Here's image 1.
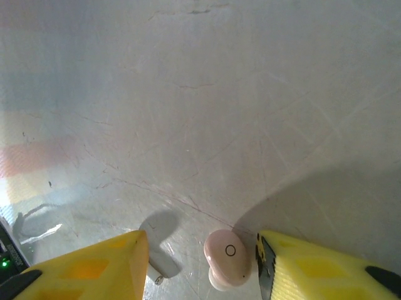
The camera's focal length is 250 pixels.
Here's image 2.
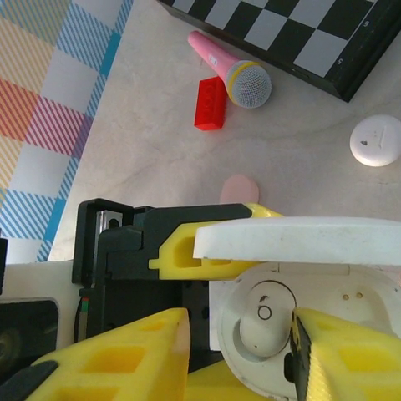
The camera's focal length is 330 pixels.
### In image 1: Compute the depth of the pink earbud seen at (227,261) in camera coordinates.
The pink earbud seen at (227,261) appears at a camera distance of 0.091m.

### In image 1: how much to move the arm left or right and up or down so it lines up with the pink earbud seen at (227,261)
Before approaching the pink earbud seen at (227,261), the arm must first move 0.010m right and 0.005m down.

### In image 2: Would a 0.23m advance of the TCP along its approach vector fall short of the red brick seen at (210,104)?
yes

